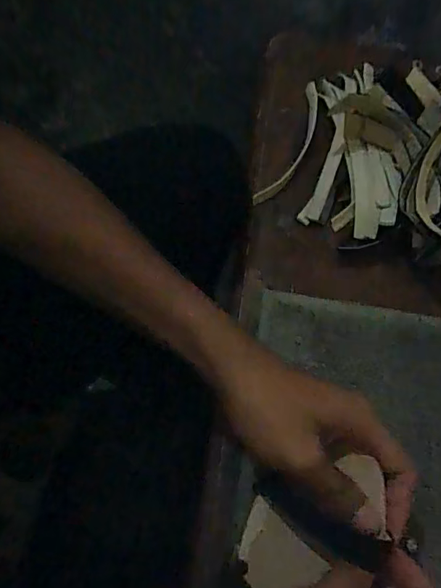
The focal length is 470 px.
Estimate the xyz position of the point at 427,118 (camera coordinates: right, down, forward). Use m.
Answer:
(0.188, -0.159, 0.437)

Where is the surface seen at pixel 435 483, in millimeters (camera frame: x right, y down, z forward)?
(165, 146, 355)

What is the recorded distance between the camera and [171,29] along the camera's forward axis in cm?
49.6

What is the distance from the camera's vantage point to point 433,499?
0.35 metres

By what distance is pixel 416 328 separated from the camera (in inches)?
15.74

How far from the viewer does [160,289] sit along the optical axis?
0.965 ft

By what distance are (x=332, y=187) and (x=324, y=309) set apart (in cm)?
12.7

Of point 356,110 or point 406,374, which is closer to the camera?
point 406,374

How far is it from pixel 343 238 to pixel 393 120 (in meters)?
0.11

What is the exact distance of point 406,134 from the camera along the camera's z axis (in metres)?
0.44

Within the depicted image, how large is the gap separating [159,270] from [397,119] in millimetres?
273

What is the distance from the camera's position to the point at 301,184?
454mm

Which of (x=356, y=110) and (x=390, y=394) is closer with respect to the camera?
(x=390, y=394)

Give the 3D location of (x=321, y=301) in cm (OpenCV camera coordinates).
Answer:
(8.5, 0.7, 39.6)

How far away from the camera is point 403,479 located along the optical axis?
270 millimetres

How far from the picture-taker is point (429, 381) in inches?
15.16

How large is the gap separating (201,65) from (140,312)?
35.6cm

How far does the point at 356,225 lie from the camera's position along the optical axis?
16.54 inches

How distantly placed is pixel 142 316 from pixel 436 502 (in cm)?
26.2

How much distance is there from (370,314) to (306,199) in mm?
126
